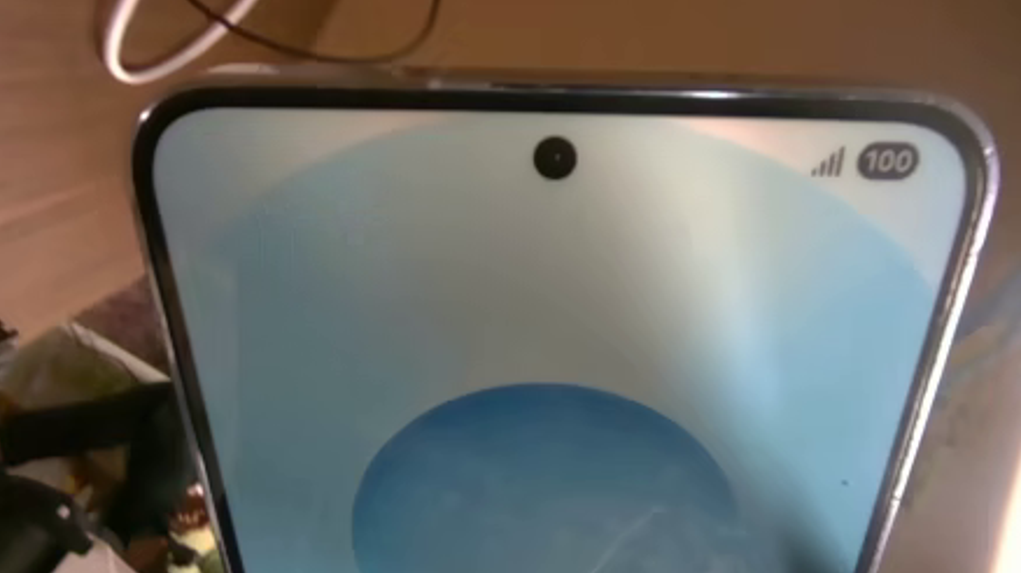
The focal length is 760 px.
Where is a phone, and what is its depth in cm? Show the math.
Location: (558, 310)
Endpoints: (194, 435), (917, 435)
Size in pixels = 917 - 194 = 723 px
Physical size ≈ 7.1 cm
Depth = focal length * physical size / size in pixels = 760 * 7.1 / 723 = 7.5 cm
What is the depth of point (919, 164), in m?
0.062
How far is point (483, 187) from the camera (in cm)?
6.3
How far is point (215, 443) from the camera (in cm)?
7.5
